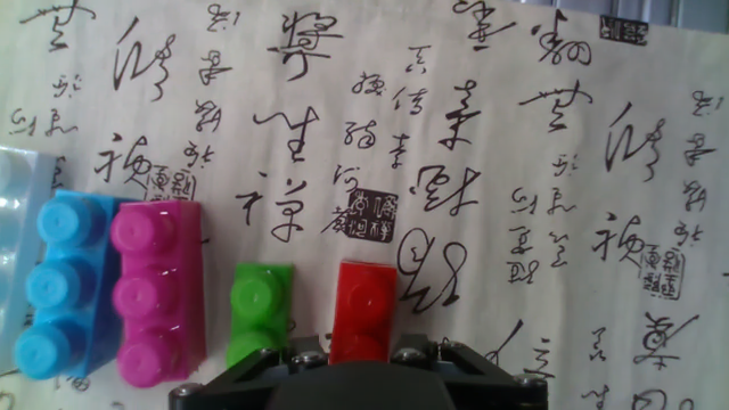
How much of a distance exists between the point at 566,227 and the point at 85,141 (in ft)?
0.966

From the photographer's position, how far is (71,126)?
1.010ft

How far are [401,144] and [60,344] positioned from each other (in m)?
0.209

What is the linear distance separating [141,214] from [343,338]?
0.118 meters

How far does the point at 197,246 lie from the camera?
0.300m

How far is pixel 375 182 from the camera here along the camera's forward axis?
31.4 centimetres

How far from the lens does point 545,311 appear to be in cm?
31.5

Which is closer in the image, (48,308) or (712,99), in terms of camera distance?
(48,308)

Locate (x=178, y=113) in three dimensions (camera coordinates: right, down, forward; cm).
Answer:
(-11.4, -5.2, 31.1)

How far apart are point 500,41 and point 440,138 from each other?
0.071m

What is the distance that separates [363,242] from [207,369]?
118mm

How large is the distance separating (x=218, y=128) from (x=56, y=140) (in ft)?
0.311

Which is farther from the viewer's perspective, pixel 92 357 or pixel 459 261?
pixel 459 261

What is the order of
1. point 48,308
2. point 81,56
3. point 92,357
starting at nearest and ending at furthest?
point 48,308 < point 92,357 < point 81,56

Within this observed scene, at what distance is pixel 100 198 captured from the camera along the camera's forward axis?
270mm

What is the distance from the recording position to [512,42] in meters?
0.320

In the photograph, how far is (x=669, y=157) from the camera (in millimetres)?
323

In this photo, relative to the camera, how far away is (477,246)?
1.034ft

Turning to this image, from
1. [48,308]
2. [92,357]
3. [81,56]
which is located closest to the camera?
[48,308]

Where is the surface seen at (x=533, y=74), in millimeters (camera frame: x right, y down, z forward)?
(103, -77, 320)

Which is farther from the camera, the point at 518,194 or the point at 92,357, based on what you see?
the point at 518,194

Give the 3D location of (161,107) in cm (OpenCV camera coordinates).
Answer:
(-12.4, -5.5, 31.1)

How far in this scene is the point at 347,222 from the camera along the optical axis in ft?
1.026
